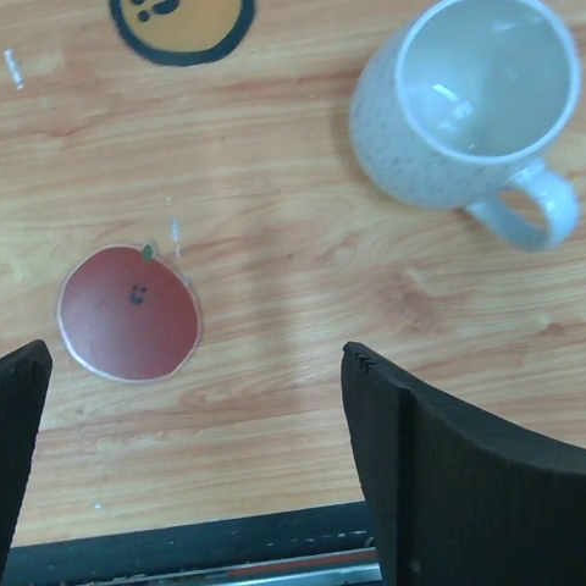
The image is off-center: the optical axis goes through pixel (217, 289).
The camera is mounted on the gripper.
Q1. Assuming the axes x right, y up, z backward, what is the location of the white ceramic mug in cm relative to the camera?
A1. (14.2, 10.9, -30.0)

